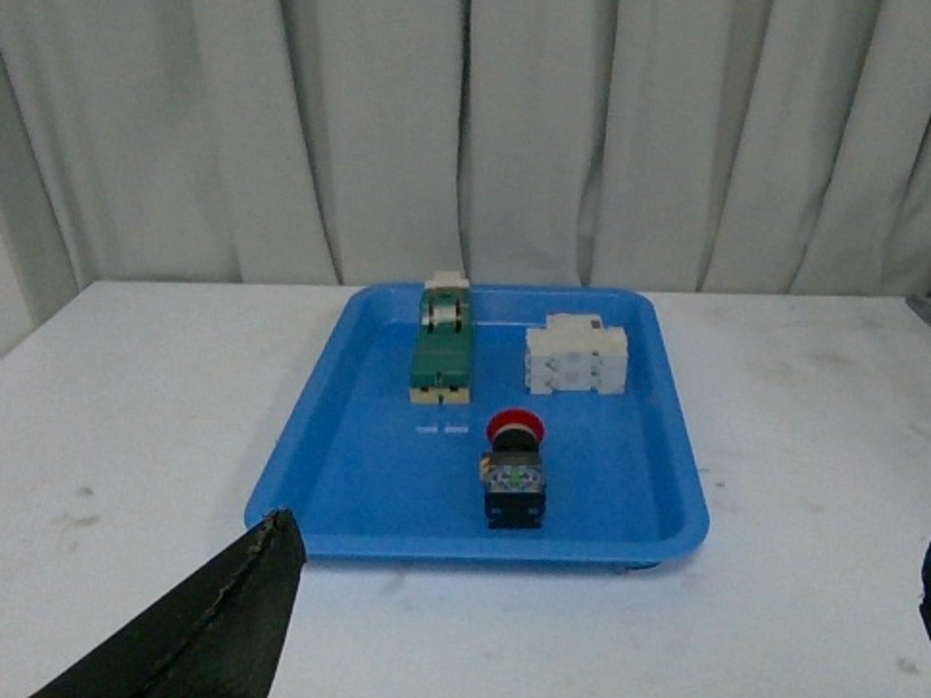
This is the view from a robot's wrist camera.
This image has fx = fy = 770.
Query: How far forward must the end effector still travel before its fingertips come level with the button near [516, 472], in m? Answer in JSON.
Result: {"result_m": 0.291}
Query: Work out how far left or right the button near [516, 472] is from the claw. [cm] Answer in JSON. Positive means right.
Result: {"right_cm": -1.7}
